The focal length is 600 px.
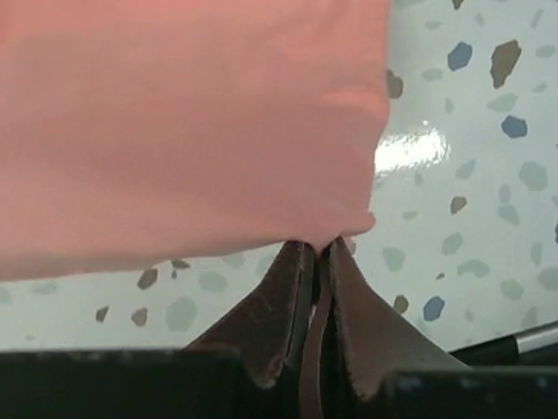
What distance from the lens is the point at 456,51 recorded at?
12.28 inches

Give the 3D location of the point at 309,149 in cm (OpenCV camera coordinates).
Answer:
(1.7, -3.2, 31.9)

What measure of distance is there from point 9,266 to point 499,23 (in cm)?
28.9

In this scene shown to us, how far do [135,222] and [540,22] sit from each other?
9.50 inches

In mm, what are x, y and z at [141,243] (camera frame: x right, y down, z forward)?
(-72, 18, 326)

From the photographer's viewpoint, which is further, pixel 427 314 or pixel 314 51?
pixel 427 314

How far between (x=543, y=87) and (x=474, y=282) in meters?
0.118

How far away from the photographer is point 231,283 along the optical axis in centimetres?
33.9

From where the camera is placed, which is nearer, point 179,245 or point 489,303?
point 179,245

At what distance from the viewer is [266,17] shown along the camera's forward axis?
299 mm

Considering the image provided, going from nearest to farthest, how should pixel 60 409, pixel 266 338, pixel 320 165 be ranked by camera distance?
pixel 60 409 < pixel 266 338 < pixel 320 165

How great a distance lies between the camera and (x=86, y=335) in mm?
342

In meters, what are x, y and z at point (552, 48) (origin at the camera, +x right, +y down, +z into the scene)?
(0.150, -0.088, 0.314)

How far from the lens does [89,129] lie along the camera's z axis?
0.309 metres

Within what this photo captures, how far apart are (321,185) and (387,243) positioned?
52 millimetres

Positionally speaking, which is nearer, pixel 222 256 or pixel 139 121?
pixel 139 121

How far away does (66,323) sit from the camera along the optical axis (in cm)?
34.0

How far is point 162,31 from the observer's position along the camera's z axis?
0.299 metres

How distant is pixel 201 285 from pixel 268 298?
240 millimetres

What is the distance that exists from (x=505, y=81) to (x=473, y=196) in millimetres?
66

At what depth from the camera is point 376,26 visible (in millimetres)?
304

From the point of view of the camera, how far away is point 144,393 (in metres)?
0.034

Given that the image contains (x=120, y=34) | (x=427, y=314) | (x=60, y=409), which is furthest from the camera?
(x=427, y=314)
